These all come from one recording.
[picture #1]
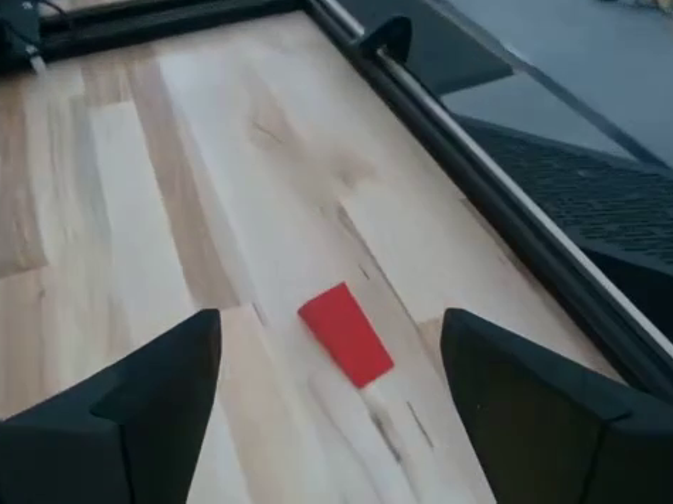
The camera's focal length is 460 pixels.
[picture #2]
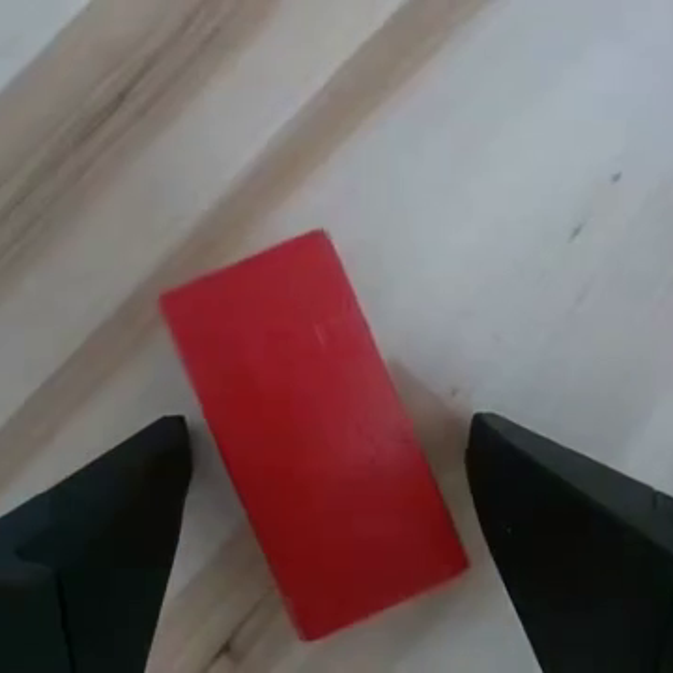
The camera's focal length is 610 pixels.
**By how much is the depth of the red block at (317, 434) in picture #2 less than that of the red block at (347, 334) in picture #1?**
7.9 inches

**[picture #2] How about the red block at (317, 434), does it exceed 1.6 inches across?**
No

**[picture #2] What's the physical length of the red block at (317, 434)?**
1.9 inches

